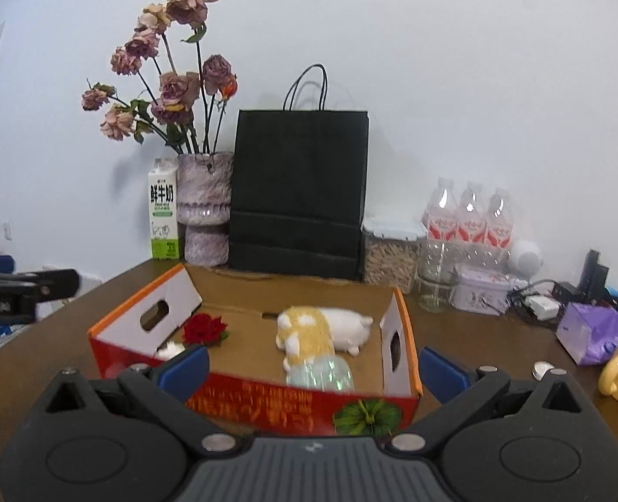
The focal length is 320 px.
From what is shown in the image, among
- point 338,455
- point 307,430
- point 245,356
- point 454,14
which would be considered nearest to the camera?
point 338,455

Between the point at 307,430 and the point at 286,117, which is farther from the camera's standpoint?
the point at 286,117

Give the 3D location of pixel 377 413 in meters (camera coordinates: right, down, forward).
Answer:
(0.057, 0.134, 0.240)

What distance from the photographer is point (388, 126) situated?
620 millimetres

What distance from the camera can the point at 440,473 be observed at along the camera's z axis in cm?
4.4

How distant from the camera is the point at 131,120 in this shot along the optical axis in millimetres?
540

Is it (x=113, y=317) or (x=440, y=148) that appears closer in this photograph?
(x=113, y=317)

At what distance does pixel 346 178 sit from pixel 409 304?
0.252 metres

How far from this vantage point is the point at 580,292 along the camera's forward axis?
540 mm

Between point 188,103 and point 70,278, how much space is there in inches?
17.74

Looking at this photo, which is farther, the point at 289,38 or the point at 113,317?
the point at 289,38

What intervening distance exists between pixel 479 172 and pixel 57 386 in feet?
2.332

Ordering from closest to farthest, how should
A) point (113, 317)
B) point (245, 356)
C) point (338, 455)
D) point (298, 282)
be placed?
point (338, 455) < point (113, 317) < point (245, 356) < point (298, 282)

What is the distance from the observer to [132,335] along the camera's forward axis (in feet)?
1.101

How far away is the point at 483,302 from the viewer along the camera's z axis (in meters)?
0.528

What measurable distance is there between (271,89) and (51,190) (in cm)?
93.0

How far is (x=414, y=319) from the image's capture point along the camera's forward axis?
0.505 m

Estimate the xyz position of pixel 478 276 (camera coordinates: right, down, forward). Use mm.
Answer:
(315, 43, 540)

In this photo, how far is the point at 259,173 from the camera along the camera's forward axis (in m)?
0.598

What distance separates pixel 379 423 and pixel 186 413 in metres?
0.229

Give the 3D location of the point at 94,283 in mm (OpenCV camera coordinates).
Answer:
(-753, 101, 949)

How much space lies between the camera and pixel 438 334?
462 mm

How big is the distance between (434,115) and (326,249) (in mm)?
356
